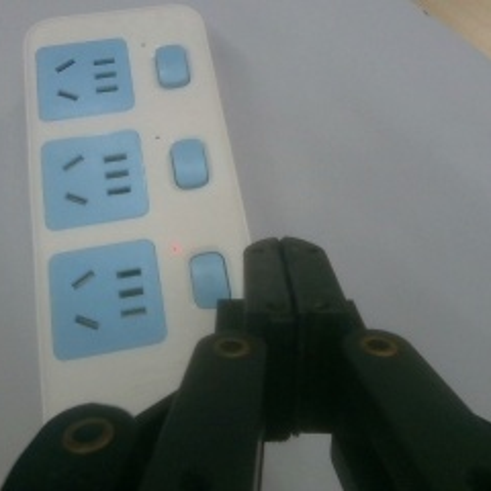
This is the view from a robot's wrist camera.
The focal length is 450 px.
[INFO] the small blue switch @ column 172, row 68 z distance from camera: 17 centimeters.
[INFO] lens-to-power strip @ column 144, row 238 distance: 15 centimeters.
